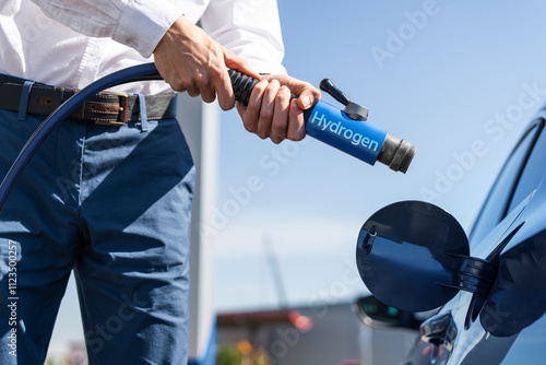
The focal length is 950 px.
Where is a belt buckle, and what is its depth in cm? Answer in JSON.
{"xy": [121, 109], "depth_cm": 124.6}
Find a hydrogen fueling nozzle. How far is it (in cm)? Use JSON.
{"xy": [343, 127], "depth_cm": 108.5}
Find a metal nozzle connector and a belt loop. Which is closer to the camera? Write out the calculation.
Metal nozzle connector: pixel (396, 153), depth ≈ 107.6 cm
Belt loop: pixel (24, 99), depth ≈ 120.0 cm
Depths: 107.6 < 120.0
Closer to the camera: metal nozzle connector
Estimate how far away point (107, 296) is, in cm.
122.3
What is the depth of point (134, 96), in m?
1.27
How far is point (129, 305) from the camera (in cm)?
121.8
